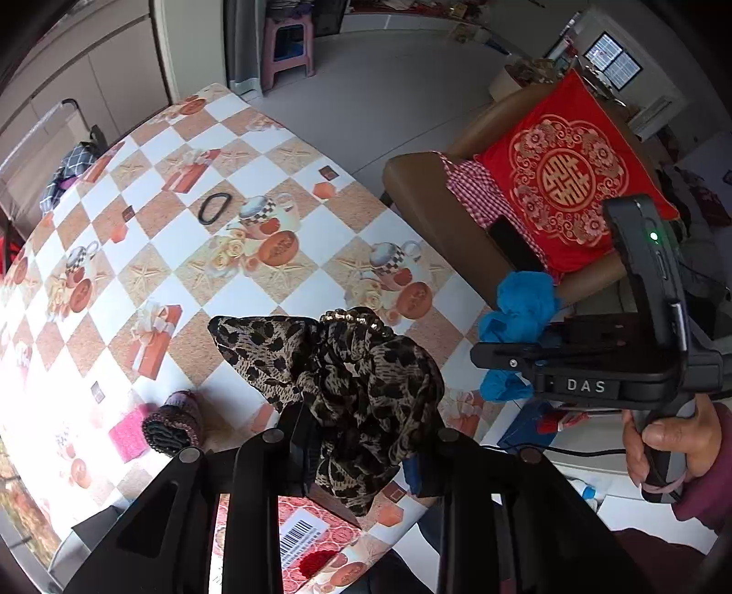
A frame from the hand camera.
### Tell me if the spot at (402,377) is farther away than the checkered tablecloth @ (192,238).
No.

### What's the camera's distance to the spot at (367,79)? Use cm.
127.5 cm.

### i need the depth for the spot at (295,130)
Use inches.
41.7 in.

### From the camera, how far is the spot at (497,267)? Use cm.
53.1 cm.

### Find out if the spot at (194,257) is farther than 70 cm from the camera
No.

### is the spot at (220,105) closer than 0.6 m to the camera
Yes.

